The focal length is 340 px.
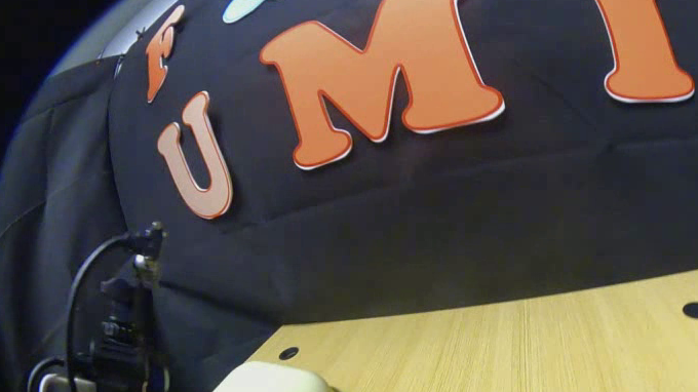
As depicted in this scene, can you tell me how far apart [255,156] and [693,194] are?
2.539 feet

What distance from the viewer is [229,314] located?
85.8cm

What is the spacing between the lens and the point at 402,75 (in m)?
0.467

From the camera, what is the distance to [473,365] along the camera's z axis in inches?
15.21

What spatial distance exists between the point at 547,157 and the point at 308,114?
15.36 inches

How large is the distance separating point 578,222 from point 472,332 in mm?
274

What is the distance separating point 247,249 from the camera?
2.380ft

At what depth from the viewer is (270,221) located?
0.671m

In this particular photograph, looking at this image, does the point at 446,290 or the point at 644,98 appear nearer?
the point at 644,98

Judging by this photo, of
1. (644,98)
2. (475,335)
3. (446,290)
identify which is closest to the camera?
(644,98)

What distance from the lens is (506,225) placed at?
47.3cm

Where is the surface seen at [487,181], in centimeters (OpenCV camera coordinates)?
(20.2, -3.0, 46.3)

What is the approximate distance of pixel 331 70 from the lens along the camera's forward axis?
1.701 feet

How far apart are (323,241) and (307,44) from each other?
1.365ft

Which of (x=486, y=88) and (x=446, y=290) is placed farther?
(x=446, y=290)

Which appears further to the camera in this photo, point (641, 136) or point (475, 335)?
point (475, 335)

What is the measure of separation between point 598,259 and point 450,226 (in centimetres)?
26.4

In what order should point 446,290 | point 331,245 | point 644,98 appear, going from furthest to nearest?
point 331,245 → point 446,290 → point 644,98

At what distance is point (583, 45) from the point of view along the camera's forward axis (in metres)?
0.334

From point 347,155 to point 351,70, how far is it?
0.527 feet

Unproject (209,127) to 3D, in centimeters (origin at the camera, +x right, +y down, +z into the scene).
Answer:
(-31.6, -18.3, 67.3)

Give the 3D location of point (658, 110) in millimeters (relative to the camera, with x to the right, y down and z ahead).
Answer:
(400, -178, 304)

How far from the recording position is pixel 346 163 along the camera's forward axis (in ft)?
1.829
